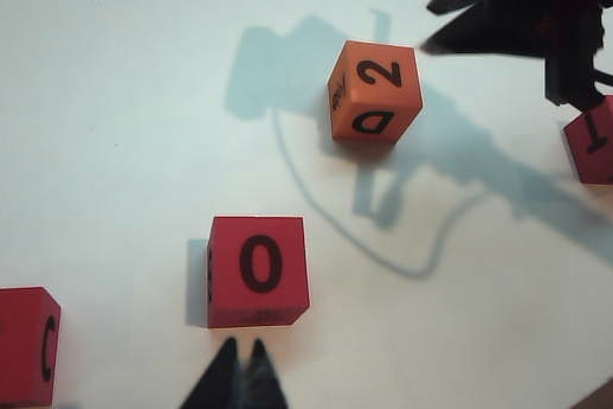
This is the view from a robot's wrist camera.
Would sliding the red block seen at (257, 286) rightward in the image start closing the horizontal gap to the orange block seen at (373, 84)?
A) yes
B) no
A)
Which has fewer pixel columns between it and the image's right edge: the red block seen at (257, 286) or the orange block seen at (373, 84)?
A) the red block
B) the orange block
B)
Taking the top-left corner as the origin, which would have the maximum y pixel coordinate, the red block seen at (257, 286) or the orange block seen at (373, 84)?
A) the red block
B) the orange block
A)
